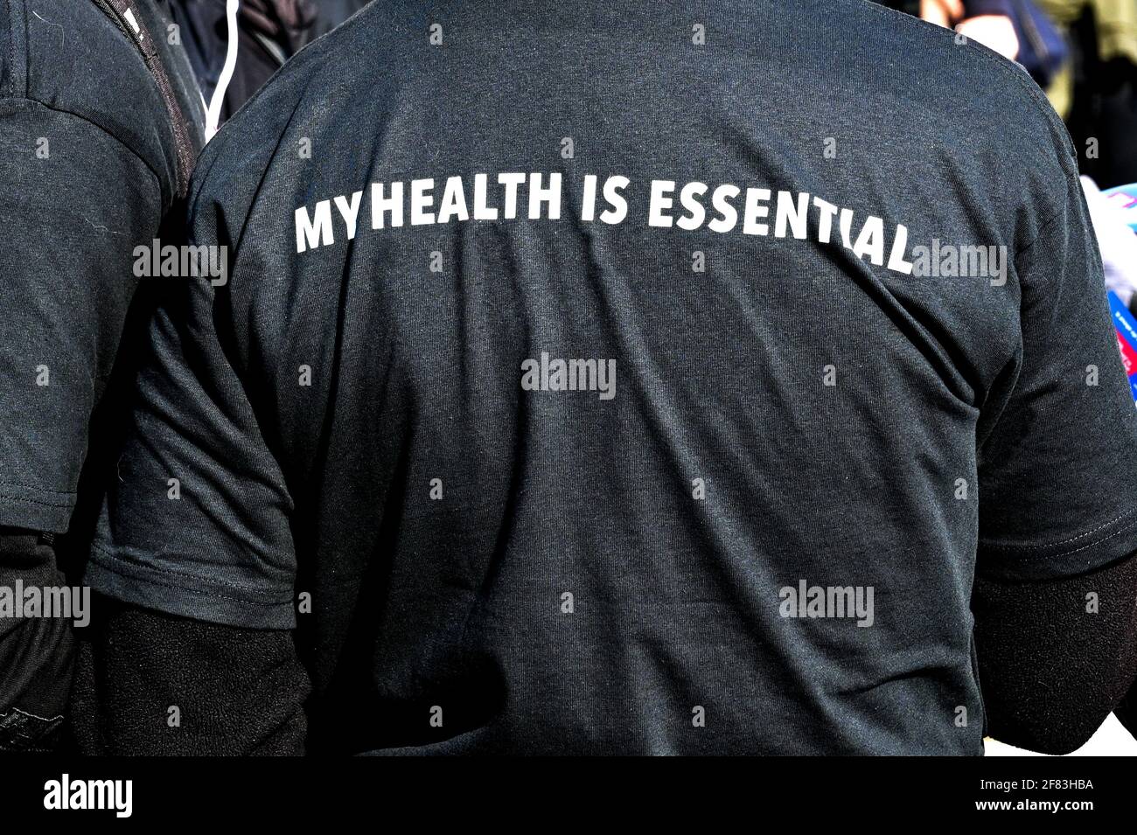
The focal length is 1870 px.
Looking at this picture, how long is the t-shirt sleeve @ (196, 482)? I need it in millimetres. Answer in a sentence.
The length of the t-shirt sleeve @ (196, 482) is about 228 mm.
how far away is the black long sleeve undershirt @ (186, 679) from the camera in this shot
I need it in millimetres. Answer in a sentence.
From the viewpoint of this photo, the black long sleeve undershirt @ (186, 679) is 1134 mm away.
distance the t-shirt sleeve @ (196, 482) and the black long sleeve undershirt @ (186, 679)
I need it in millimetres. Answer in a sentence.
As the crow flies, the t-shirt sleeve @ (196, 482) to the black long sleeve undershirt @ (186, 679) is 125 mm.
